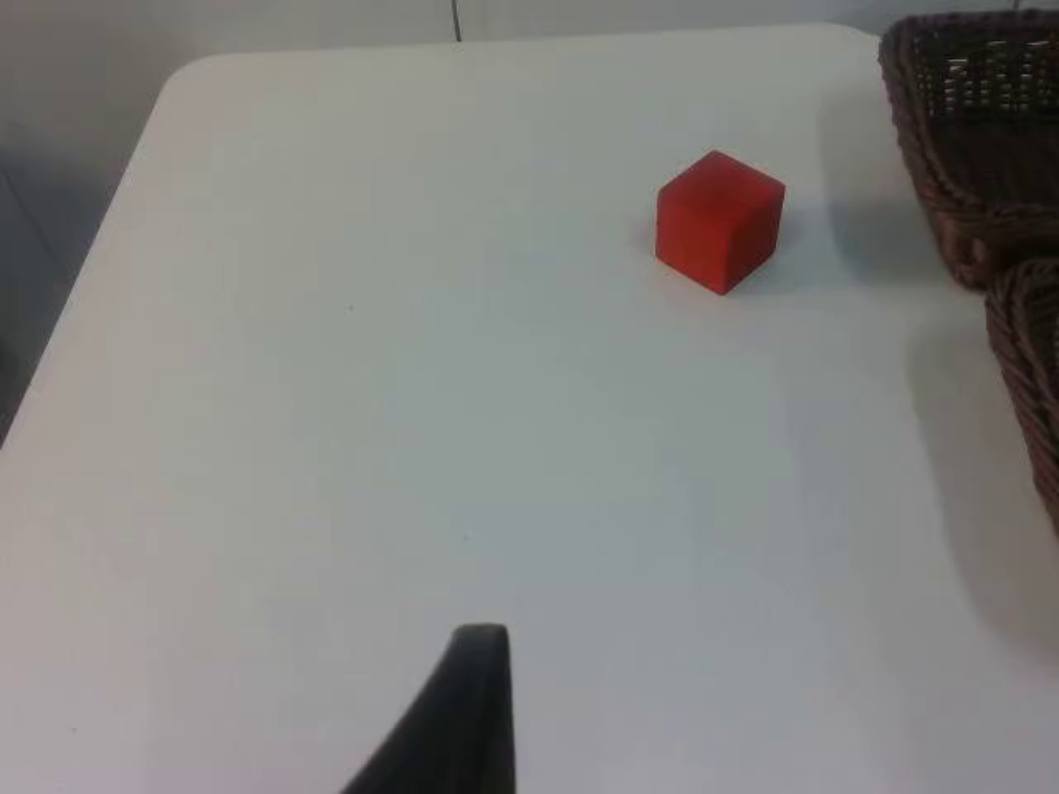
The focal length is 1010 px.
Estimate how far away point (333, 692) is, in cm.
42.4
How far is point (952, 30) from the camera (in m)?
0.594
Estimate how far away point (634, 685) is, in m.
0.418
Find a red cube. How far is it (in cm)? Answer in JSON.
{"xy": [718, 210], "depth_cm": 53.3}
